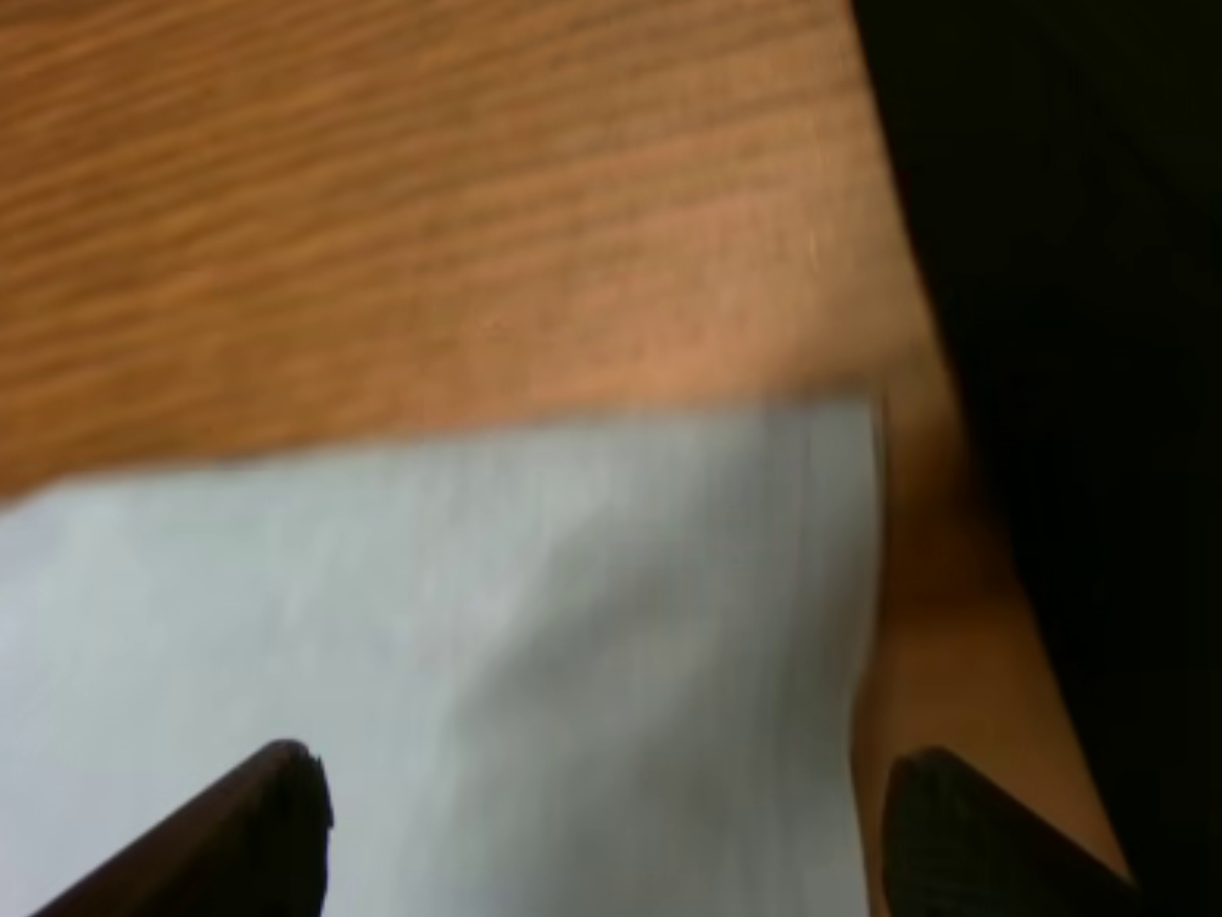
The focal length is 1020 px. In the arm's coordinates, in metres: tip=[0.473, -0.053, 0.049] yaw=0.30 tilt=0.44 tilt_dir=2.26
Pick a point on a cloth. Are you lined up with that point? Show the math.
Cloth: pixel (537, 616)
Where the gripper would land: (664, 668)
Gap right in the image ≈ -0.019 m
Gap up in the image ≈ 0.007 m
Image right, in the arm's axes = (cos(yaw), sin(yaw)) = (cos(0.30), sin(0.30)) = (0.955, 0.296)
Image up, in the arm's axes = (-sin(yaw), cos(yaw)) = (-0.296, 0.955)
Move = gap right × image right + gap up × image up = -0.019 × (0.955, 0.296) + 0.007 × (-0.296, 0.955) = (-0.020, 0.001) m
Goal = tip + move = (0.473, -0.053) + (-0.020, 0.001) = (0.453, -0.052) m
Length of the move = √((-0.020)² + 0.001²) = 0.02002 m
Lined up (within 0.02 m)? 0.02002 ≥ 0.02, so no
